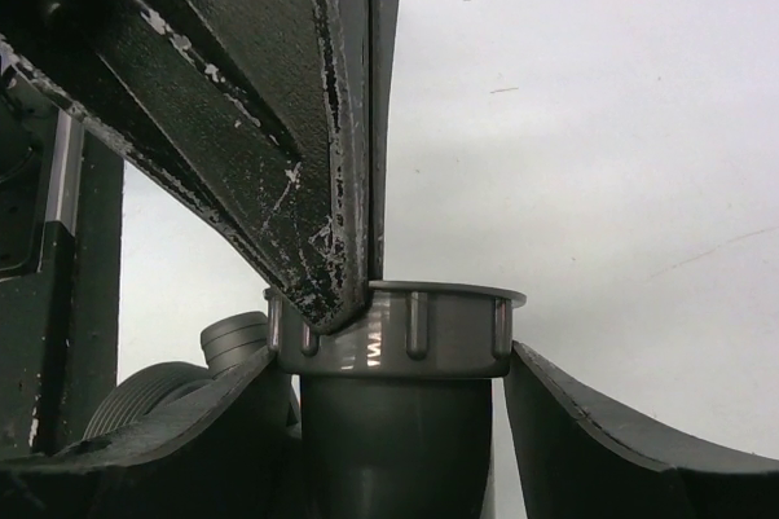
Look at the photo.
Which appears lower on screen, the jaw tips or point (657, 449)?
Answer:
Point (657, 449).
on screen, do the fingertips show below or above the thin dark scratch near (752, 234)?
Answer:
Below.
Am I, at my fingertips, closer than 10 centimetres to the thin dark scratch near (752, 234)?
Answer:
No.
